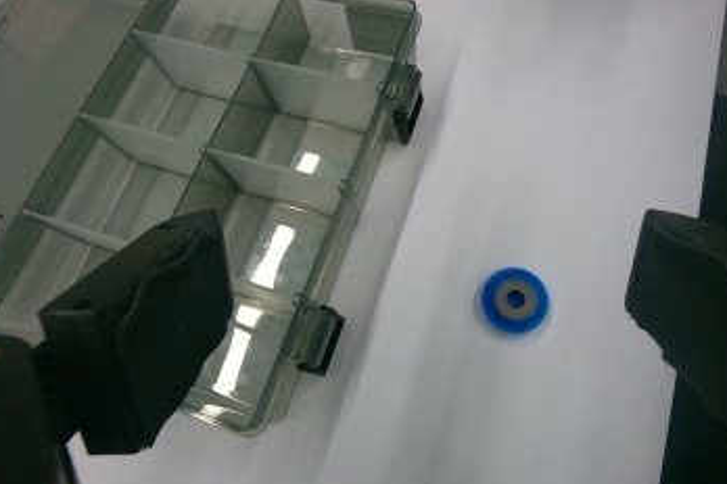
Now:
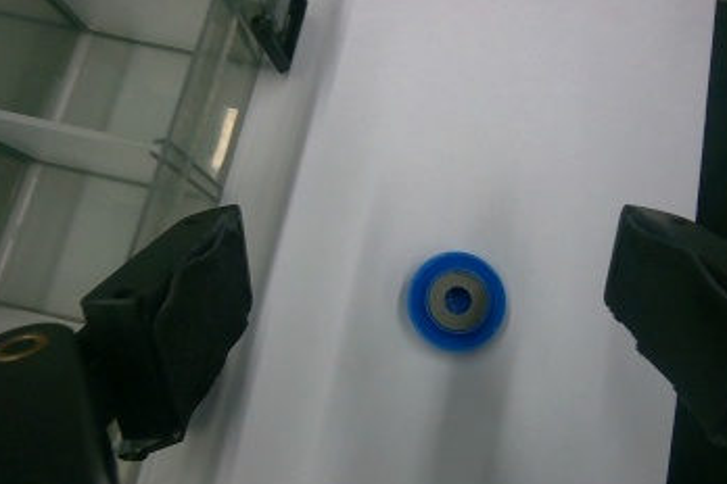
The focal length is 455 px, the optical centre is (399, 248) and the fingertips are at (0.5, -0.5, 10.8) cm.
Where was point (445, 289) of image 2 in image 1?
[507, 291]
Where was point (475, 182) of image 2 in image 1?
[530, 221]
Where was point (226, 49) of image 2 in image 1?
[378, 129]
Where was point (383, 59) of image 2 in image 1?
[471, 138]
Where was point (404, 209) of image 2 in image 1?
[480, 237]
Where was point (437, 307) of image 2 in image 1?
[501, 303]
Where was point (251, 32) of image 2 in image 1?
[392, 119]
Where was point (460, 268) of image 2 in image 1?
[518, 277]
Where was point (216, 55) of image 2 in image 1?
[375, 133]
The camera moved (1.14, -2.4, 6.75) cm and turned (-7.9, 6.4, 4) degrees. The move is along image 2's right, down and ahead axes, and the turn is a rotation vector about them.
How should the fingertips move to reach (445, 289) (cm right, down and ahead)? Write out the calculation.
Same point in image 1: (507, 291)
Lens distortion: small
With the camera's turn undone = (507, 291) rotated by (7.9, -6.4, -4) degrees = (455, 222)
Disparity in y = 222 - 289 = -67 px
Pixels from centre = 222 - 248 = -26 px
Depth = (focal length * move down - pixels from centre * move ahead) / disparity = (455 * (-2.4) - (-26) * 6.75) / (-67) = (-1092 - (-175.5)) / (-67) = -916.5 / (-67) = 13.7 cm
Right of the camera = (x - centre x) * depth / focal length = (445 - 399) * 13.7 / 455 = 1.4 cm
Down from the camera = (y - centre y) * depth / focal length = (289 - 248) * 13.7 / 455 = 1.2 cm
Offset = (right, down, depth) - fingertips = (1.4, 1.2, 13.7) - (0.5, -0.5, 10.8) = (0.9, 1.7, 2.9) cm
If I closed now, would that point be between the fingertips? no
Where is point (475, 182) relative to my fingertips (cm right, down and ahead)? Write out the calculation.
Same point in image 1: (530, 221)
Lens distortion: small
With the camera's turn undone = (530, 221) rotated by (7.9, -6.4, -4) degrees = (474, 151)
Disparity in y = 151 - 182 = -31 px
Pixels from centre = 151 - 248 = -97 px
Depth = (focal length * move down - pixels from centre * move ahead) / disparity = (455 * (-2.4) - (-97) * 6.75) / (-31) = (-1092 - (-654.75)) / (-31) = -437.25 / (-31) = 14.1 cm
Right of the camera = (x - centre x) * depth / focal length = (475 - 399) * 14.1 / 455 = 2.4 cm
Down from the camera = (y - centre y) * depth / focal length = (182 - 248) * 14.1 / 455 = -2.0 cm
Offset = (right, down, depth) - fingertips = (2.4, -2.0, 14.1) - (0.5, -0.5, 10.8) = (1.9, -1.5, 3.3) cm
If I closed now, would that point be between the fingertips? no
